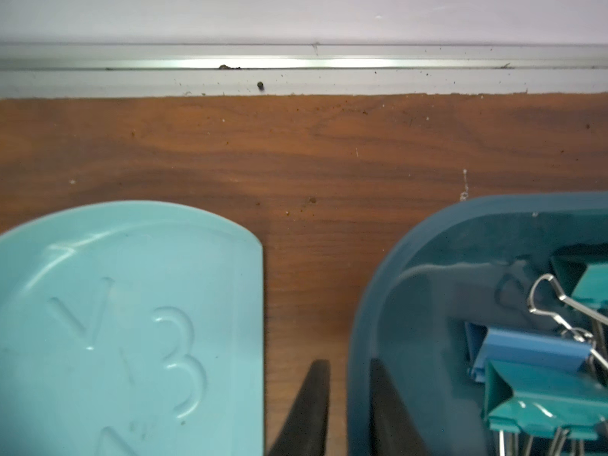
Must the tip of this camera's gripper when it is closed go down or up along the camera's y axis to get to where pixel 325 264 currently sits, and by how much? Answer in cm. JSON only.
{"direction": "up", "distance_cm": 3.2}

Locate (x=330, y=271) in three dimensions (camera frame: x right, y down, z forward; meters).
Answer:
(0.015, 0.022, 0.140)

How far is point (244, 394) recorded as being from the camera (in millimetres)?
124

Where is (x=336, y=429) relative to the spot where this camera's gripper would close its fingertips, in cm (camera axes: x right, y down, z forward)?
(0.5, 4.1, 3.0)

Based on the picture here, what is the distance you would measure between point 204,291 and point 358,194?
9.6 cm

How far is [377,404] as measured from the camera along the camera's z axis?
6.1 cm

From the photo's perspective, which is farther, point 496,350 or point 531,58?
point 531,58

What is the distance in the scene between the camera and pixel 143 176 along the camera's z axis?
0.505 feet

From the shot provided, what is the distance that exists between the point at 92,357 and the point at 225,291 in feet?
0.206

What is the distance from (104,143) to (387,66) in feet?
0.569

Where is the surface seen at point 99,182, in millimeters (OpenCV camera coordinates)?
(-111, -23, 154)

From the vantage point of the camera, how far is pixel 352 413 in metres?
0.067

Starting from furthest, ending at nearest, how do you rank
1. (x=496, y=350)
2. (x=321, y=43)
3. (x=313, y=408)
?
(x=321, y=43)
(x=496, y=350)
(x=313, y=408)

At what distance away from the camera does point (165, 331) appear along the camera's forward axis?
0.129 m

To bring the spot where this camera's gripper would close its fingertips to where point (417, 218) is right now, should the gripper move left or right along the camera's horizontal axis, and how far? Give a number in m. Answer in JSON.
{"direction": "right", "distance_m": 0.057}

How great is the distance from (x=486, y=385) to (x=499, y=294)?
4.4 cm

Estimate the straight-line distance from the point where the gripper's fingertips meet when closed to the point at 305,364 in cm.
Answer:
4.0

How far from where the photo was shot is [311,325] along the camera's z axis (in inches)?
5.29

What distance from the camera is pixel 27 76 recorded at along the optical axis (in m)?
0.165

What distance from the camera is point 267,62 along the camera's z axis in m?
0.158

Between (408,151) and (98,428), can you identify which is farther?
(408,151)

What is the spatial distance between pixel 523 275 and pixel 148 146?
0.728 ft

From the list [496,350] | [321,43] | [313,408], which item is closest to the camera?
[313,408]

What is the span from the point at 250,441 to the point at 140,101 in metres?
0.181

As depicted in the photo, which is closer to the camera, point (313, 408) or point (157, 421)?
point (313, 408)

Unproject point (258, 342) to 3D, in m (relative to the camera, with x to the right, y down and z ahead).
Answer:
(-0.021, 0.052, 0.128)

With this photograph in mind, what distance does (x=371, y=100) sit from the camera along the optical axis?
0.162m
